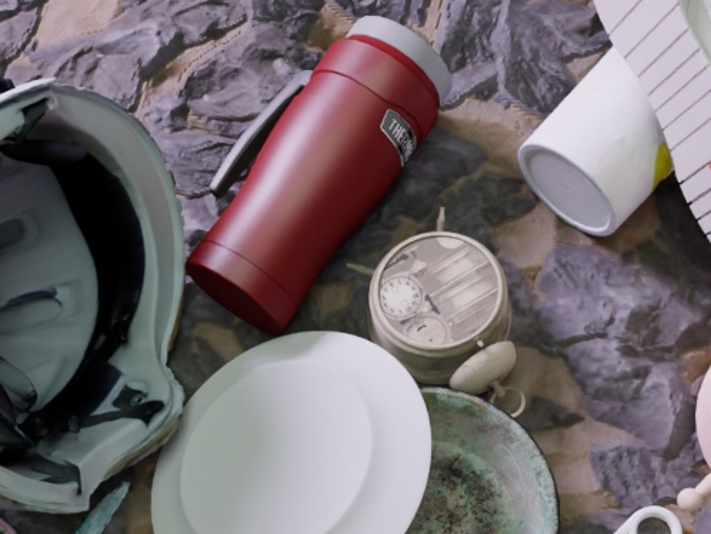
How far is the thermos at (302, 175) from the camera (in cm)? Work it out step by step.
Edge pixels: (414, 31), (214, 299)
True span across the view: about 21.7 cm
Apparent span = sqrt((414 - 214)^2 + (299 - 31)^2) = 334 px
Focal length: about 1310 px
Distance from the camera = focal length * true span / apparent span = 1310 * 21.7 / 334 = 85.1 cm
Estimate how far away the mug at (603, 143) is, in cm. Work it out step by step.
Edge pixels: (646, 96), (545, 205)
True span across the view: about 9.4 cm
Apparent span = sqrt((646 - 545)^2 + (205 - 96)^2) = 149 px
Distance from the camera = focal length * true span / apparent span = 1310 * 9.4 / 149 = 82.6 cm
